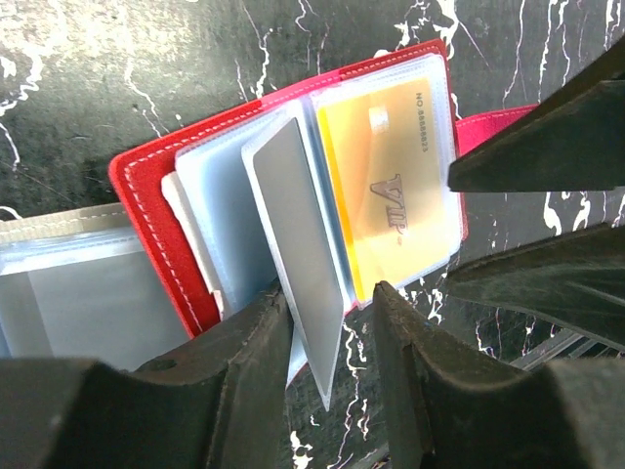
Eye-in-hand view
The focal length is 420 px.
Give me the depth of the point at column 507, row 225.
~0.259 metres
How far does the point at column 351, row 210 lie from the point of view of this shot?
~0.171 metres
Of the two, the point at column 128, row 299 and the point at column 542, row 182, which is closest to the camera?
the point at column 128, row 299
What distance is the point at column 553, row 308 from the camera at?
~0.135 metres
What's the distance from my viewpoint to the point at column 295, row 432?
~0.206 metres
What's the camera's distance to the point at column 295, row 233?
~0.136 metres
